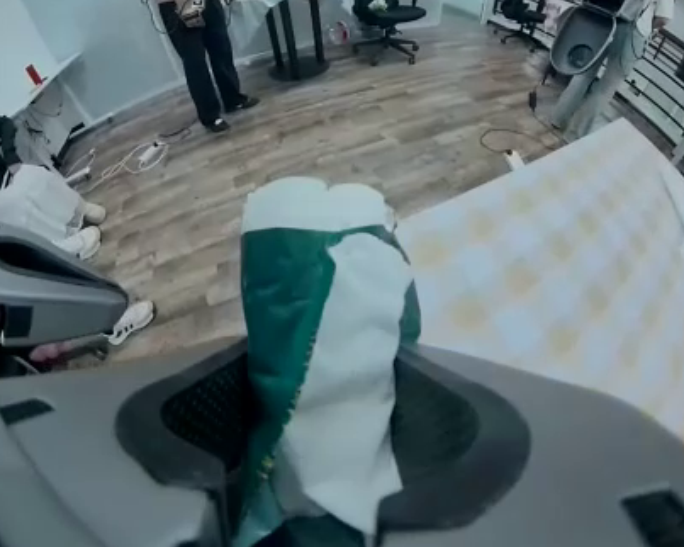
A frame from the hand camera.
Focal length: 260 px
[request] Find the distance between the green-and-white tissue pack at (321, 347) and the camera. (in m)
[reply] Approximately 0.086 metres.
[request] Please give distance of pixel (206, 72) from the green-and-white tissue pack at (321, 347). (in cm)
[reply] Approximately 180.2 centimetres.
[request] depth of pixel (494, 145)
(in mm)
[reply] Approximately 1319 millimetres.
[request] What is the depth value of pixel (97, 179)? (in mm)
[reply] Approximately 1364 millimetres.
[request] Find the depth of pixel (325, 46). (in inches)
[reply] Approximately 77.0 inches.
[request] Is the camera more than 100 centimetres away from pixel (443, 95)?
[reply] Yes.
